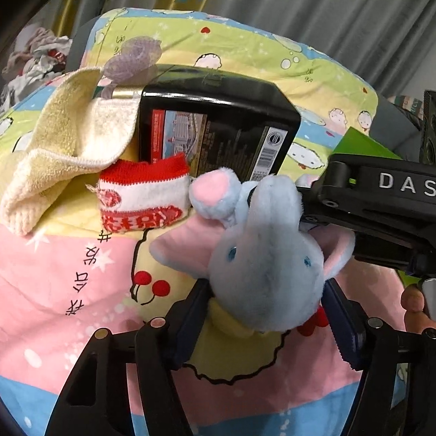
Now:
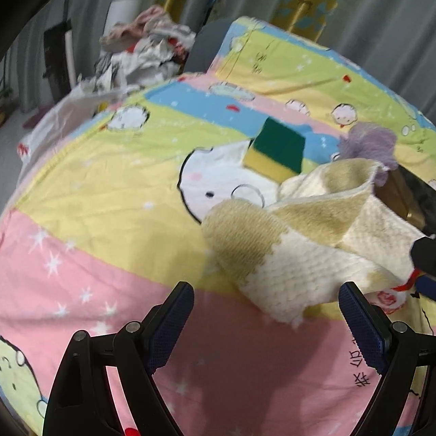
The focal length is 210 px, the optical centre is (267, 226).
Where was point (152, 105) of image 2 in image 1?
[17, 113]
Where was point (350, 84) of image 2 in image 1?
[209, 34]
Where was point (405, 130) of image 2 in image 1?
[285, 63]
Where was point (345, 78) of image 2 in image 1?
[203, 30]
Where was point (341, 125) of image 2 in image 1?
hidden
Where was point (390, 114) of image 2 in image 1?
[261, 51]
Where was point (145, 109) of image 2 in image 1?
[12, 118]
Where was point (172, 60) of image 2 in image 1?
[53, 69]
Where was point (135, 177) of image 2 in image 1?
out of view
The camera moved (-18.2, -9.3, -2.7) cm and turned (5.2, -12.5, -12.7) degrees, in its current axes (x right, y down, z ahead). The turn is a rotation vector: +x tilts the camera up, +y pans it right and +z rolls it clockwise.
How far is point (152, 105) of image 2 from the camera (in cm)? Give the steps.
In image 1: (17, 113)
Lens distortion: too large to triangulate
Depth ≈ 24.0 cm
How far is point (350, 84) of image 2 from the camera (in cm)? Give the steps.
In image 1: (209, 34)
Lens distortion: too large to triangulate
Depth ≈ 44.5 cm
